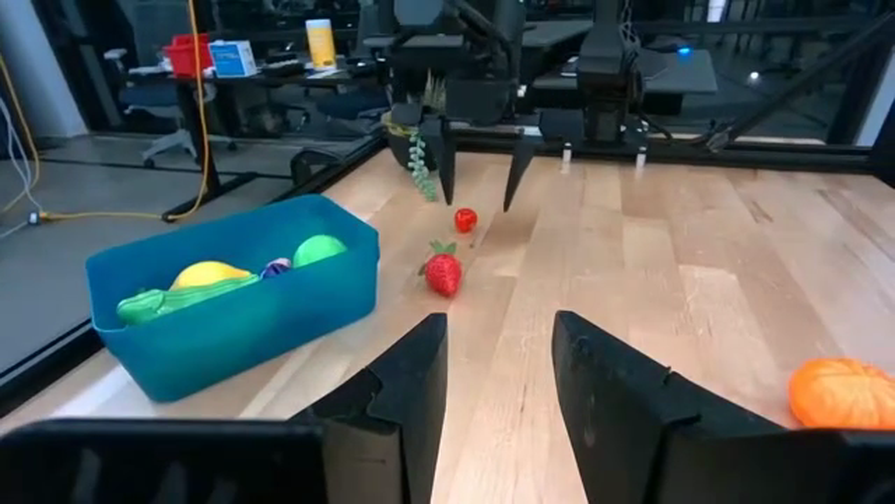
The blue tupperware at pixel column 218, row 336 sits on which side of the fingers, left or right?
left
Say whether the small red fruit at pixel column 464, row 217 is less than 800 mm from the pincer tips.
yes
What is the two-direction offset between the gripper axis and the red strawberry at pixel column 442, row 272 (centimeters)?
left by 1.9 cm, down by 8.6 cm
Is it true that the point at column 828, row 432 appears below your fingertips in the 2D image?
yes
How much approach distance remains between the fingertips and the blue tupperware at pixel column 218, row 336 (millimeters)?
157 mm
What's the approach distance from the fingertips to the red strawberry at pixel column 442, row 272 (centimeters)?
25.4 cm
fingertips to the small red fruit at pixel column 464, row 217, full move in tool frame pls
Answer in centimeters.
right by 0.2 cm, down by 6.9 cm, forward by 36.8 cm
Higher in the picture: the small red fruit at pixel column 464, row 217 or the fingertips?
the small red fruit at pixel column 464, row 217
